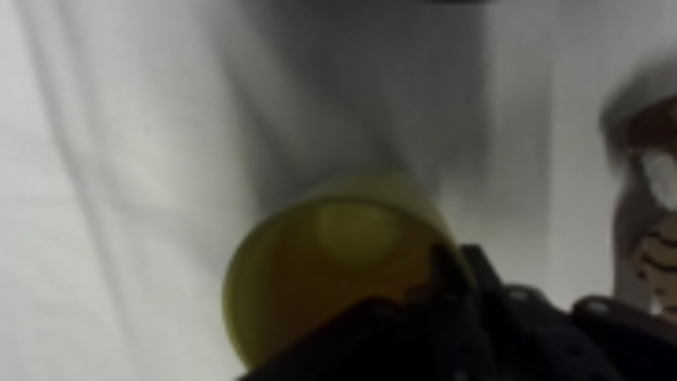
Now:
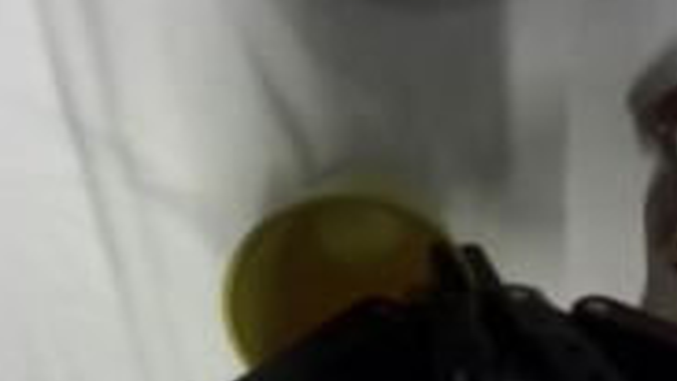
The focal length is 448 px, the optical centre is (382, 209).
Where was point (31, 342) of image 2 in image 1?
[16, 354]
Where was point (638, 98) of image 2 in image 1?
[609, 117]
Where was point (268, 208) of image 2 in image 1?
[251, 224]
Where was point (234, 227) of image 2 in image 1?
[218, 242]
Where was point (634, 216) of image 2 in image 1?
[604, 228]
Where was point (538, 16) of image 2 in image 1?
[515, 38]
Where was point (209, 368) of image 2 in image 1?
[196, 375]
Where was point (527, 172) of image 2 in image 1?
[503, 187]
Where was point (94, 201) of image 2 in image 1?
[75, 218]
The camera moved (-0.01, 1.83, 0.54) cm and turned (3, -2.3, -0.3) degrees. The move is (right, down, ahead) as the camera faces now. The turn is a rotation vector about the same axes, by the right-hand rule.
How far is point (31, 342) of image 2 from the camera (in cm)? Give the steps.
Match in image 1: (16, 354)
Lens distortion: small
Corrected for the turn = (16, 354) rotated by (-3, 2.3, 0.3) degrees = (38, 373)
Disparity in y = 373 - 342 = 31 px
Pixels from centre = 373 - 209 = 164 px
Depth = (focal length * move down - pixels from centre * move ahead) / disparity = (448 * 1.83 - 164 * 0.54) / 31 = (819.84 - 88.56) / 31 = 731.28 / 31 = 23.6 cm
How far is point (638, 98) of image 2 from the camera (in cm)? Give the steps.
Match in image 1: (609, 117)
Lens distortion: small
Corrected for the turn = (609, 117) rotated by (-3, 2.3, 0.3) degrees = (630, 141)
Disparity in y = 141 - 98 = 43 px
Pixels from centre = 141 - 209 = -68 px
Depth = (focal length * move down - pixels from centre * move ahead) / disparity = (448 * 1.83 - (-68) * 0.54) / 43 = (819.84 - (-36.72)) / 43 = 856.56 / 43 = 19.9 cm
